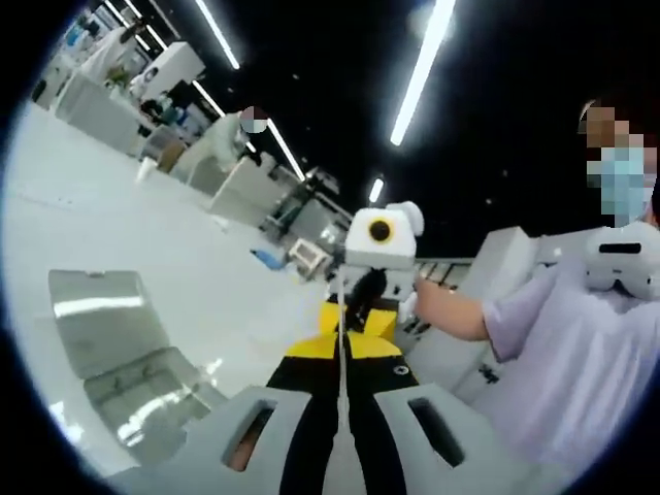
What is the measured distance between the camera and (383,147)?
11.063 feet

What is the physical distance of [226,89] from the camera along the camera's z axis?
3695 millimetres

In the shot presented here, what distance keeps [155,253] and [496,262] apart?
9.809ft

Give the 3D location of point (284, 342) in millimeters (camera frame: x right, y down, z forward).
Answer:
(-140, 269, 511)

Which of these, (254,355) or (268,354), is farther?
(268,354)

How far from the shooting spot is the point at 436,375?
77.59 inches

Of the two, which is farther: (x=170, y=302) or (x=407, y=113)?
(x=407, y=113)

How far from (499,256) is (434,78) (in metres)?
2.16

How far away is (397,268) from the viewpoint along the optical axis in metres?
0.22

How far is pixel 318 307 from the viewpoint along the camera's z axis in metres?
1.01

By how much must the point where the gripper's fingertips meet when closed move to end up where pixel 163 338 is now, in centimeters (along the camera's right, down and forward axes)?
(-22.7, 8.1, 7.2)

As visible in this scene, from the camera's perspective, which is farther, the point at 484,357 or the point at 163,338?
the point at 484,357

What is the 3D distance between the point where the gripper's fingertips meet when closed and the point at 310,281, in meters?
1.37

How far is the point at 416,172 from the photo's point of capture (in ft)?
11.21

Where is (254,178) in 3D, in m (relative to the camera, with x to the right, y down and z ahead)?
(-0.530, -0.379, 1.281)

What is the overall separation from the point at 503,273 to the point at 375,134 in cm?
269.1

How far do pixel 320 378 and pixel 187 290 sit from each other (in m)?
0.46

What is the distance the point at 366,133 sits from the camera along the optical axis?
10.634ft

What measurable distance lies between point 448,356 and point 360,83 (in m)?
3.49

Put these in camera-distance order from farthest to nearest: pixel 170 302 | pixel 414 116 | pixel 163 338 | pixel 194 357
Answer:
pixel 414 116 > pixel 170 302 > pixel 194 357 > pixel 163 338

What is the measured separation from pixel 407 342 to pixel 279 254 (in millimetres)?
2213

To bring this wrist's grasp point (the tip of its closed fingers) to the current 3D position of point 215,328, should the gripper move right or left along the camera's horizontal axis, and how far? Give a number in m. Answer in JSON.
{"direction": "left", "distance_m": 0.244}

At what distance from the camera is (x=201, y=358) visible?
266 mm

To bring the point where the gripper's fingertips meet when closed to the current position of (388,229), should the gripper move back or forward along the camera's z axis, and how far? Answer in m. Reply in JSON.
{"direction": "forward", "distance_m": 0.097}

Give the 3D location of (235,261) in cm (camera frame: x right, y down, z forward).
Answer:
(-39.4, 8.7, 77.7)

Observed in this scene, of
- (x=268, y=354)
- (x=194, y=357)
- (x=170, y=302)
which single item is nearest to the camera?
(x=194, y=357)

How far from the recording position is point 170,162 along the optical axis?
7.464ft
